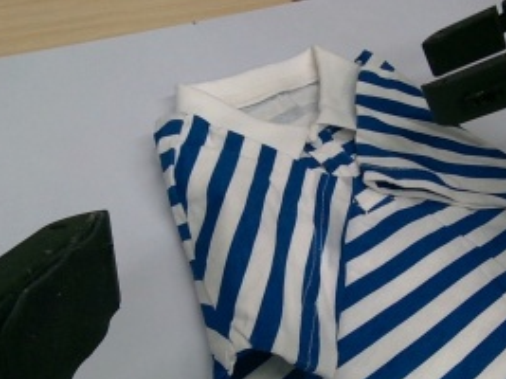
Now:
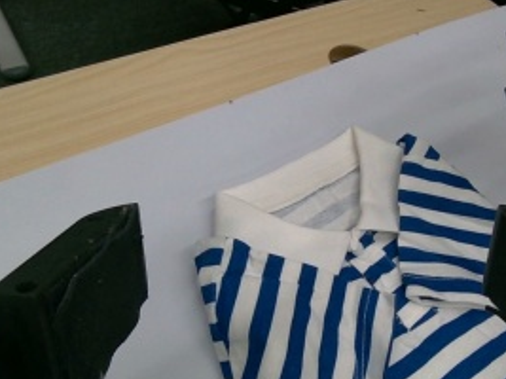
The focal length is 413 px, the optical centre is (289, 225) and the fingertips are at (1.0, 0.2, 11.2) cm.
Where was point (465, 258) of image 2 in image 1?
[421, 156]
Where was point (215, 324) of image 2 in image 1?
[173, 187]
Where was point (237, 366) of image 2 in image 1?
[195, 224]
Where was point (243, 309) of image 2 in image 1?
[202, 171]
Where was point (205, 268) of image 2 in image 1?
[164, 138]
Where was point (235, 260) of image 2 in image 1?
[195, 131]
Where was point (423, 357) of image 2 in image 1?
[380, 235]
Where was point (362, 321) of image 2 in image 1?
[321, 199]
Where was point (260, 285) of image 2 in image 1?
[219, 154]
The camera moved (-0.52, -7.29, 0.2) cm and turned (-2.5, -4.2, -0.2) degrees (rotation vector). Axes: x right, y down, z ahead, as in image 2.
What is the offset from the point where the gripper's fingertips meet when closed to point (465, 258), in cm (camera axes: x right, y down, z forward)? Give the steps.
Match in image 1: (421, 156)
Lens distortion: small
Corrected for the turn = (421, 156) rotated by (2.5, 4.2, 0.2) degrees = (457, 136)
Disparity in y = 136 − 258 = -122 px
Pixels from centre = 136 − 225 = -89 px
Depth = (focal length × move down − pixels from centre × move ahead) ÷ disparity = (413 × (-7.29) − (-89) × 0.2) ÷ (-122) = (-3010.77 − (-17.8)) ÷ (-122) = -2992.97 ÷ (-122) = 24.5 cm
Right of the camera = (x − centre x) × depth ÷ focal length = (465 − 289) × 24.5 ÷ 413 = 10.4 cm
Down from the camera = (y − centre y) × depth ÷ focal length = (258 − 225) × 24.5 ÷ 413 = 2.0 cm
Offset = (right, down, depth) − fingertips = (10.4, 2.0, 24.5) − (1.0, 0.2, 11.2) = (9.4, 1.8, 13.3) cm
Between the fingers? no
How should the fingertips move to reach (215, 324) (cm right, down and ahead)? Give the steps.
Match in image 1: (173, 187)
Lens distortion: small
Corrected for the turn = (173, 187) rotated by (2.5, 4.2, 0.2) degrees = (205, 169)
Disparity in y = 169 − 324 = -155 px
Pixels from centre = 169 − 225 = -56 px
Depth = (focal length × move down − pixels from centre × move ahead) ÷ disparity = (413 × (-7.29) − (-56) × 0.2) ÷ (-155) = (-3010.77 − (-11.2)) ÷ (-155) = -2999.57 ÷ (-155) = 19.4 cm
Right of the camera = (x − centre x) × depth ÷ focal length = (215 − 289) × 19.4 ÷ 413 = -3.5 cm
Down from the camera = (y − centre y) × depth ÷ focal length = (324 − 225) × 19.4 ÷ 413 = 4.7 cm
Offset = (right, down, depth) − fingertips = (-3.5, 4.7, 19.4) − (1.0, 0.2, 11.2) = (-4.5, 4.5, 8.2) cm
Between the fingers? no
